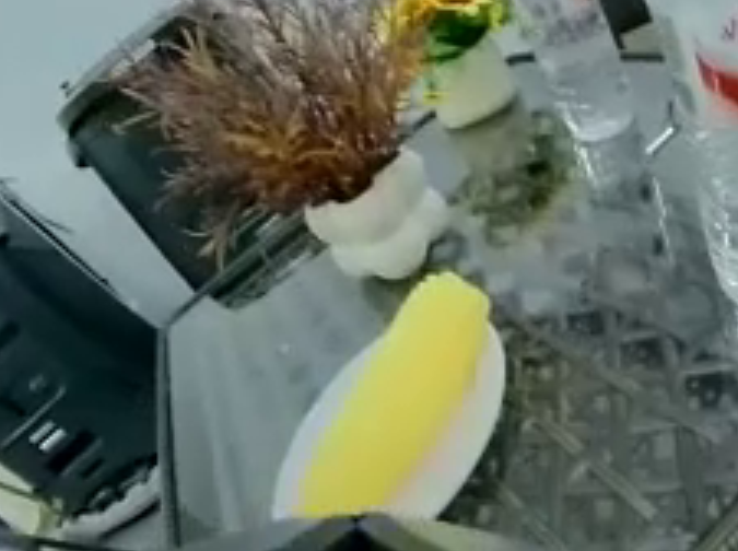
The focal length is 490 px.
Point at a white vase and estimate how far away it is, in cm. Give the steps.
Position in the image: (382, 234)
Opposite edges: (335, 256), (438, 193)
Size in the image = sqrt((438 - 335)^2 + (256 - 193)^2) = 121 px
Physical size ≈ 9.9 cm
Depth = focal length * physical size / size in the image = 490 * 9.9 / 121 = 40.1 cm
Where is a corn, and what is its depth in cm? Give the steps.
Position in the image: (395, 408)
Opposite edges: (355, 380), (442, 433)
Size in the image = sqrt((442 - 355)^2 + (433 - 380)^2) = 102 px
Physical size ≈ 5.5 cm
Depth = focal length * physical size / size in the image = 490 * 5.5 / 102 = 26.4 cm
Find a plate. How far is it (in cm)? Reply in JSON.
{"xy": [431, 483], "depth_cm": 23.8}
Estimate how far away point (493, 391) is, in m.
0.255
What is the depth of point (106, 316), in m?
1.435
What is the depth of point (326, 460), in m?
0.253
